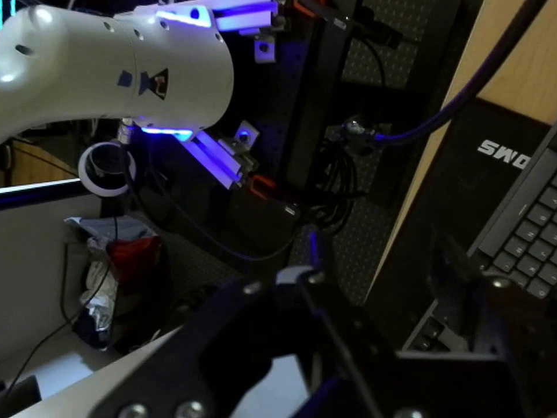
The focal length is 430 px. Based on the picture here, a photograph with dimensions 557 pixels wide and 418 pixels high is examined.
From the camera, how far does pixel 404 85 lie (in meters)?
1.290

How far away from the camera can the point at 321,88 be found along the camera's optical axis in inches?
22.26

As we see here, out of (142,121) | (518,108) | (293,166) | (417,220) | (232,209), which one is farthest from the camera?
(232,209)

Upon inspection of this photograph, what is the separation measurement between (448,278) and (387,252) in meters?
0.373

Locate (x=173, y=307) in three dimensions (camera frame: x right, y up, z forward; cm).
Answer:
(-48.4, -46.1, 202.2)

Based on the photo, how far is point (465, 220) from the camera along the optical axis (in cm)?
44.7

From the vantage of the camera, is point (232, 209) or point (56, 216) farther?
point (56, 216)

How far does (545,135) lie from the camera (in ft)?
1.275

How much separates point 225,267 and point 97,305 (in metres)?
0.695

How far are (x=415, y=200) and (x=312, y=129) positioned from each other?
0.183m

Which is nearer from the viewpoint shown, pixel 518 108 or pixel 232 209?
pixel 518 108

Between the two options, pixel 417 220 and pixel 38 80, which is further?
pixel 417 220

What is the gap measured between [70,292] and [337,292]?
7.833 feet

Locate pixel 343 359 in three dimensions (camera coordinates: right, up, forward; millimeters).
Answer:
(13, -30, 85)

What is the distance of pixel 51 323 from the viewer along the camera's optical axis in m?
2.230

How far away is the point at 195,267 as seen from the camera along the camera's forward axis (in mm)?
1900

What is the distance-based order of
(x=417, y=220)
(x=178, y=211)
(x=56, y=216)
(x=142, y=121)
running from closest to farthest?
(x=417, y=220)
(x=142, y=121)
(x=178, y=211)
(x=56, y=216)

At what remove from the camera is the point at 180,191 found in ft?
2.490

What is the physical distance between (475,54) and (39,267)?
211.9 centimetres

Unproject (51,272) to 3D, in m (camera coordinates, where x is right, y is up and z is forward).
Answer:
(-1.069, -0.302, 2.102)

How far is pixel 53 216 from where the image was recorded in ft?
6.455

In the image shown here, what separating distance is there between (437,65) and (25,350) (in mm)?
2256

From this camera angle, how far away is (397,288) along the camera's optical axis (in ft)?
1.674
